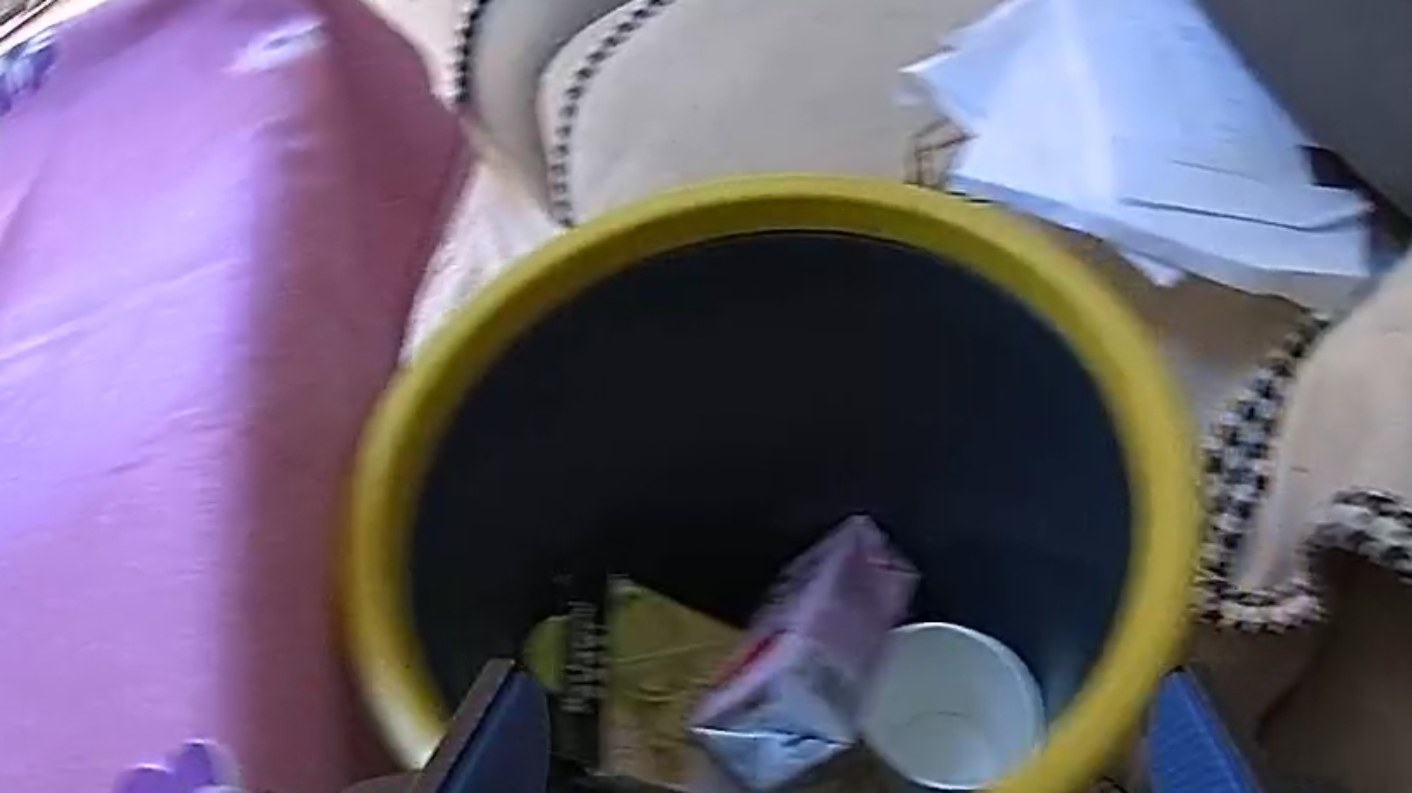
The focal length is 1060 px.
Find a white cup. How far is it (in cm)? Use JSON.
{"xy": [952, 711], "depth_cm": 39.9}
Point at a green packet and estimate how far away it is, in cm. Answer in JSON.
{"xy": [650, 668], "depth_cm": 36.9}
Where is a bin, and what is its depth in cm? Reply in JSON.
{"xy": [443, 392], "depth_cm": 30.4}
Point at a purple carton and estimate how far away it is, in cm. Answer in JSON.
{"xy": [814, 650], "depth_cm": 37.5}
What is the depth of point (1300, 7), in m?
0.504
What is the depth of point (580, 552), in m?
0.376
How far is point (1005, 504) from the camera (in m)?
0.380
